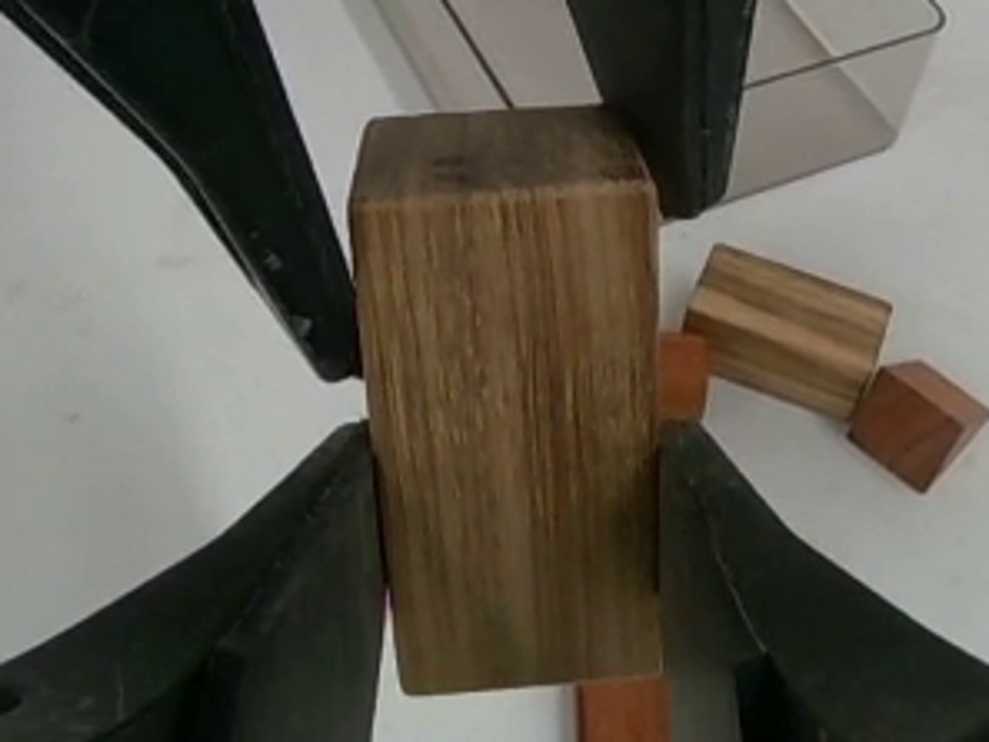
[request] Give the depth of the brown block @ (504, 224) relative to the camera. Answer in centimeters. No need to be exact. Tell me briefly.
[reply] The distance from the camera to the brown block @ (504, 224) is 13 cm.
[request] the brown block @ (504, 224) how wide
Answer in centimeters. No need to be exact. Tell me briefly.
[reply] The physical width of the brown block @ (504, 224) comes out to 3 cm.
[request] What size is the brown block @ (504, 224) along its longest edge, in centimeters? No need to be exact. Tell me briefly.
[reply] The span of the brown block @ (504, 224) along its longest direction is 6 cm.
